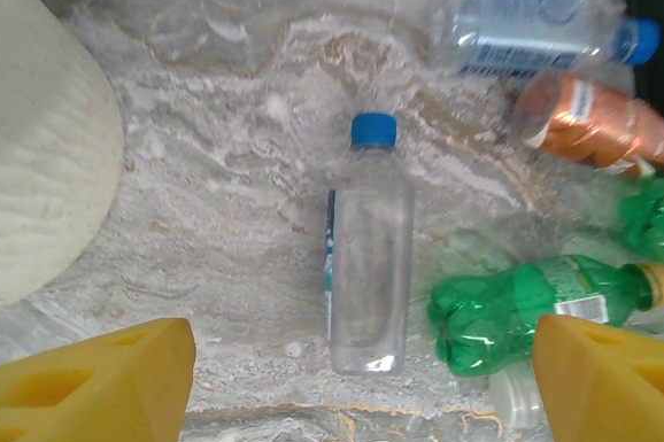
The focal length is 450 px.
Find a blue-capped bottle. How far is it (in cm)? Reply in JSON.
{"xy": [371, 198], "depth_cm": 27.0}
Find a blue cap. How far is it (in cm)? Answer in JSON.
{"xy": [375, 129], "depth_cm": 29.4}
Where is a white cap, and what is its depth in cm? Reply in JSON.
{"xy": [512, 387], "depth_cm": 27.6}
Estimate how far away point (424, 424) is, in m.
0.309
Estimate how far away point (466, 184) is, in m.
0.338
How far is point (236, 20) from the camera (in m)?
0.340
